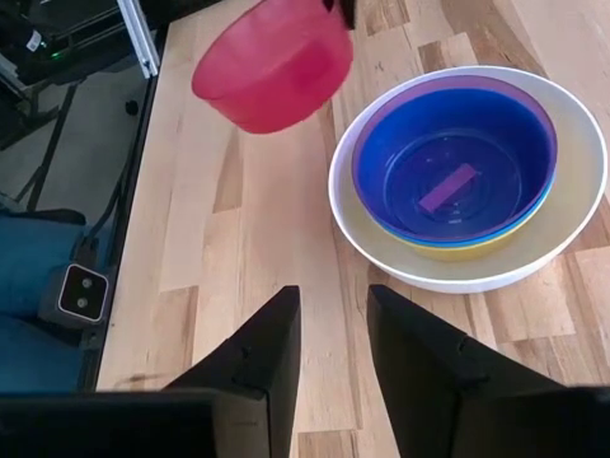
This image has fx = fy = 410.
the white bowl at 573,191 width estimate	15.5 centimetres
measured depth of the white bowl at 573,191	22.1 centimetres
